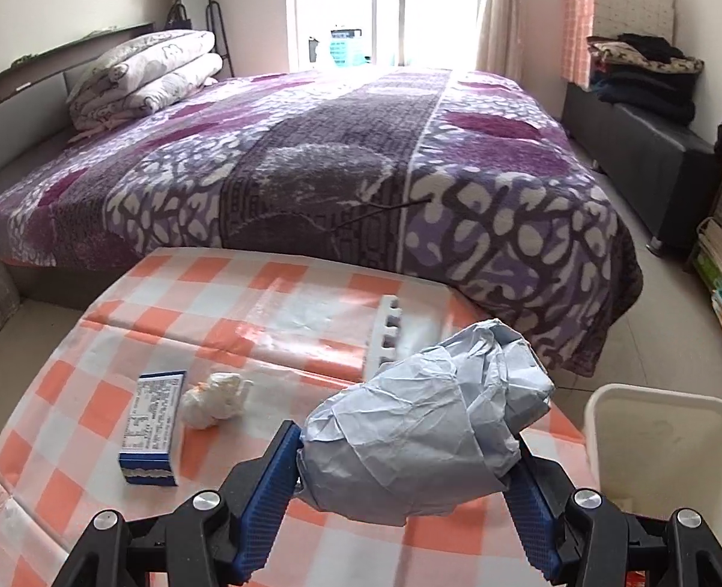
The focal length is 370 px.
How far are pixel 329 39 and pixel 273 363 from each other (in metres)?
4.152

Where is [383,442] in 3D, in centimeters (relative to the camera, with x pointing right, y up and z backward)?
(0.5, -3.7, -8.8)

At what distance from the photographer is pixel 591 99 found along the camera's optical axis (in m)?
1.351

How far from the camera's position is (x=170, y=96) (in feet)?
4.324

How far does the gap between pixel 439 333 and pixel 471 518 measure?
18.4 centimetres

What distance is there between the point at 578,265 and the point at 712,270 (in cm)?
80.3

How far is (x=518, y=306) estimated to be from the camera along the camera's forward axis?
16.55 inches

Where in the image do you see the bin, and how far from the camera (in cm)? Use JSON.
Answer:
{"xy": [676, 419], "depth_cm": 27.4}

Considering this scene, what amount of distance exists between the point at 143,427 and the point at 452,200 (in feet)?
1.313

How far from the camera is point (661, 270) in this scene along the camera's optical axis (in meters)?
0.853

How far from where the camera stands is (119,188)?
55.9cm

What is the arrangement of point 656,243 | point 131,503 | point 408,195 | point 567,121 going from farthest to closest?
1. point 567,121
2. point 656,243
3. point 408,195
4. point 131,503

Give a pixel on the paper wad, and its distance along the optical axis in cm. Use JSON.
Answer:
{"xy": [426, 425], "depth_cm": 8.6}

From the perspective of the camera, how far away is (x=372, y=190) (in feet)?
1.443

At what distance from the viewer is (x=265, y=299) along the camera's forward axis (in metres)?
0.395

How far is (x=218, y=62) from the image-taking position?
158.2 cm

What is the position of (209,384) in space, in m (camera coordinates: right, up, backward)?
(-0.121, -0.068, -0.269)

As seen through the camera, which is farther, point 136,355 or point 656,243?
point 656,243

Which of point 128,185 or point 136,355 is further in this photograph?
point 128,185
